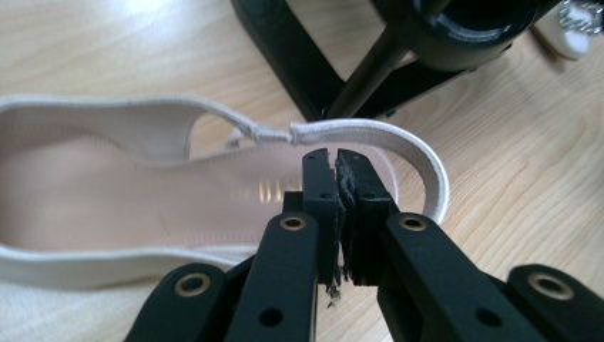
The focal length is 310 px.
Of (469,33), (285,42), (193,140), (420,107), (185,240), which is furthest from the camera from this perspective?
(420,107)

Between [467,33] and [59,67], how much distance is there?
0.709 feet

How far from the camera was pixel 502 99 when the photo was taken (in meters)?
0.306

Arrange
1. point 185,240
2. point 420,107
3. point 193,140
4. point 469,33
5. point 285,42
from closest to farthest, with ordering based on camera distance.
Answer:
1. point 469,33
2. point 185,240
3. point 193,140
4. point 285,42
5. point 420,107

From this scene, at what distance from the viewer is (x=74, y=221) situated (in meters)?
0.149

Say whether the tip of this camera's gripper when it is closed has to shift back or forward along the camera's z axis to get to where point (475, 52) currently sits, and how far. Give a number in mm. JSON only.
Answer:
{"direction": "forward", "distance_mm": 28}

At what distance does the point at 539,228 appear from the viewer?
0.256m

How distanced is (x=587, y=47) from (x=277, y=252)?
0.459m

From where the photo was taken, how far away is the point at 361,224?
80 millimetres

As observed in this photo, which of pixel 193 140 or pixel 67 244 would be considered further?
pixel 193 140

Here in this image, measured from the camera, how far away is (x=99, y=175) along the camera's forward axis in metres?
0.162

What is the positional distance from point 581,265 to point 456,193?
130mm

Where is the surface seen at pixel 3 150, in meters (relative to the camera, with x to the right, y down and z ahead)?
(-0.138, -0.010, 0.142)

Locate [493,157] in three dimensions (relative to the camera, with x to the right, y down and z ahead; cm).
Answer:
(16.8, -1.2, 26.9)

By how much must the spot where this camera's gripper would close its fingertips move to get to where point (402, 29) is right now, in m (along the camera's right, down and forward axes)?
(0.034, -0.064, 0.022)

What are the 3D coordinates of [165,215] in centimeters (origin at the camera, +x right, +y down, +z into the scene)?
(-7.3, 2.4, 16.5)

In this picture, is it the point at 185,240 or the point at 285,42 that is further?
the point at 285,42

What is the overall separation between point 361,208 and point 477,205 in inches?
8.07

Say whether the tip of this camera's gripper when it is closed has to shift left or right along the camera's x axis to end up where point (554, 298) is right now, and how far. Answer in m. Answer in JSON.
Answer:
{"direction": "right", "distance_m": 0.035}

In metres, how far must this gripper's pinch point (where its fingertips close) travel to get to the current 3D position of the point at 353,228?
0.033

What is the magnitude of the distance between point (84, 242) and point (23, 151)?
0.053 m

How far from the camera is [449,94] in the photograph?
11.07 inches

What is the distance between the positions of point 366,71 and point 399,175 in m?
0.092

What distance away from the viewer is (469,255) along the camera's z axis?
22.2 cm

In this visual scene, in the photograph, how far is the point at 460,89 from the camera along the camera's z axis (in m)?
0.290

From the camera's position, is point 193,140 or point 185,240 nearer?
point 185,240

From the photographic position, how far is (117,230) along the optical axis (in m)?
0.155
